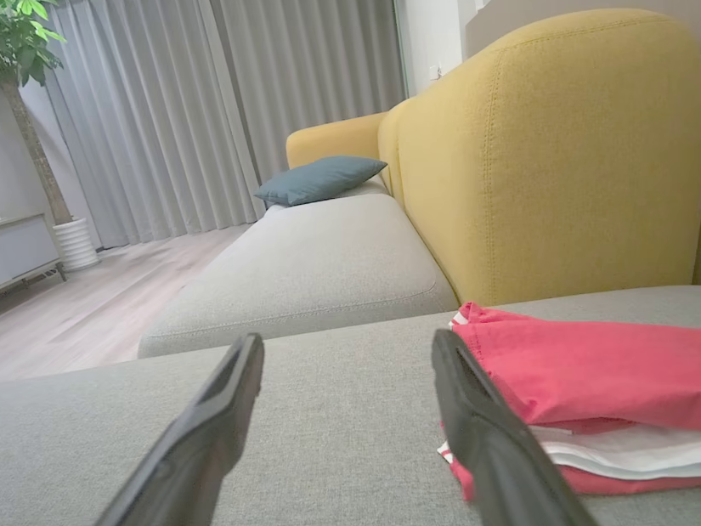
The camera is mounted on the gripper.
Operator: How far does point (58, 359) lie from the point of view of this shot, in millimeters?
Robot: Approx. 1529 mm.
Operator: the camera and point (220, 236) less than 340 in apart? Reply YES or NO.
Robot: YES.
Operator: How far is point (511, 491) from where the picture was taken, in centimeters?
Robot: Approx. 6.4 cm.
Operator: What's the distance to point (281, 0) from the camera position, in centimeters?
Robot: Approx. 346.1 cm.
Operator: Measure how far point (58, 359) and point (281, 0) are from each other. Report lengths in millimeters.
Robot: Approx. 3136 mm.
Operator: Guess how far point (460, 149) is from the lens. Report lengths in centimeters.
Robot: Approx. 60.7 cm.
